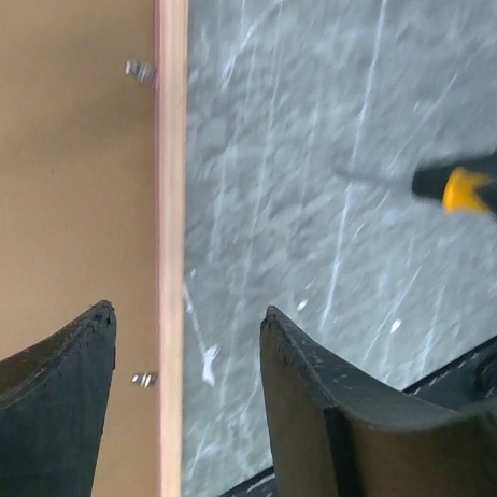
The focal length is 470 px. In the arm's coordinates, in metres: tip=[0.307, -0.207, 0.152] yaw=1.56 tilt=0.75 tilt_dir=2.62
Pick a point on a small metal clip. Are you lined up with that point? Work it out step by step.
Small metal clip: pixel (140, 69)
Where the gripper would land, going straight down: (99, 233)
Gap right in the image ≈ 0.025 m
Gap up in the image ≈ 0.091 m
Image right, in the arm's axes = (cos(yaw), sin(yaw)) = (cos(1.56), sin(1.56)) = (0.011, 1.000)
Image up, in the arm's axes = (-sin(yaw), cos(yaw)) = (-1.000, 0.011)
Move = gap right × image right + gap up × image up = 0.025 × (0.011, 1.000) + 0.091 × (-1.000, 0.011) = (-0.091, 0.026) m
New position = tip + move = (0.307, -0.207) + (-0.091, 0.026) = (0.216, -0.181) m
Length of the move = √((-0.091)² + 0.026²) = 0.095 m
Lined up (within 0.02 m)? 0.095 ≥ 0.02, so no
